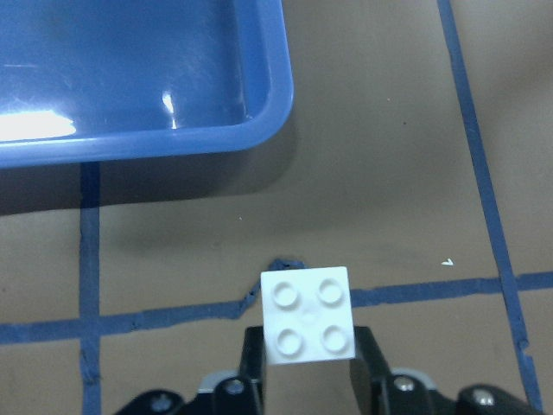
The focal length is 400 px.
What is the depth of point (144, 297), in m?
0.215
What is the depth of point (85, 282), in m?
0.214
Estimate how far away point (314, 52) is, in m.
0.264
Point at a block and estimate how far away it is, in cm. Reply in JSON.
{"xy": [308, 322], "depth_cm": 14.3}
